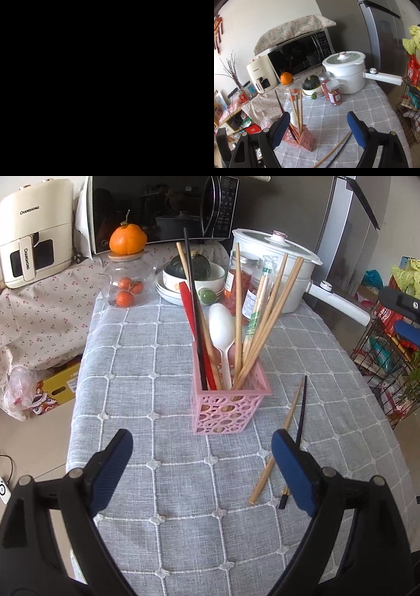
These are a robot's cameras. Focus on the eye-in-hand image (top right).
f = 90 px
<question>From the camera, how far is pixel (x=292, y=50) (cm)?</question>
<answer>The depth of pixel (x=292, y=50) is 53.7 cm.</answer>
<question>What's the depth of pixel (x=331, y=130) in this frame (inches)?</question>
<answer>The camera is separated from pixel (x=331, y=130) by 11.7 in.</answer>
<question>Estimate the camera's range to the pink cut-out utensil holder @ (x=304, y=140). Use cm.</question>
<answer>The camera sees the pink cut-out utensil holder @ (x=304, y=140) at a depth of 22.8 cm.</answer>
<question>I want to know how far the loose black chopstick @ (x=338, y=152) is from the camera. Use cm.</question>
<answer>The camera is separated from the loose black chopstick @ (x=338, y=152) by 21.0 cm.</answer>
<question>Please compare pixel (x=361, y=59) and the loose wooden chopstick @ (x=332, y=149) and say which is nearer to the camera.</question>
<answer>Of pixel (x=361, y=59) and the loose wooden chopstick @ (x=332, y=149), the lower depth value goes to the loose wooden chopstick @ (x=332, y=149).</answer>
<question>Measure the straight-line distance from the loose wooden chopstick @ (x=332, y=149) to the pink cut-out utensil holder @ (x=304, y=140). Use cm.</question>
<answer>In the real scene, the loose wooden chopstick @ (x=332, y=149) and the pink cut-out utensil holder @ (x=304, y=140) are separated by 10.3 cm, point to point.</answer>
